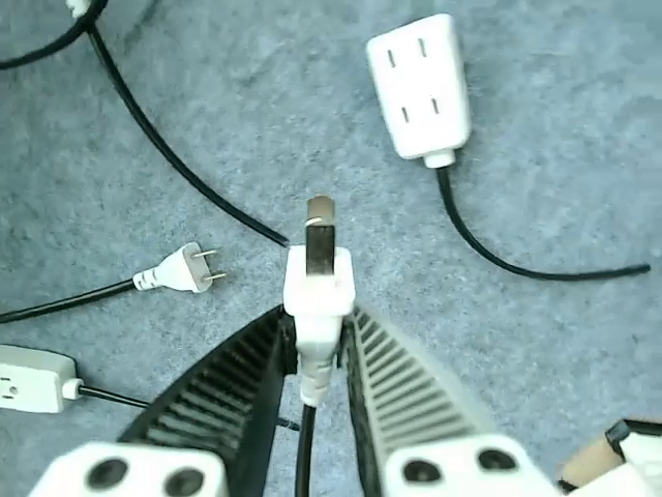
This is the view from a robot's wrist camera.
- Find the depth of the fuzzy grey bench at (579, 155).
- approximately 19.8 cm
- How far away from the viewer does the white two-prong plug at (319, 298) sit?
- approximately 10.7 cm
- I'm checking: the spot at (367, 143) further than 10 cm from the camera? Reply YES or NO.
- YES
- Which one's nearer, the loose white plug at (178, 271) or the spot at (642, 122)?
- the spot at (642, 122)
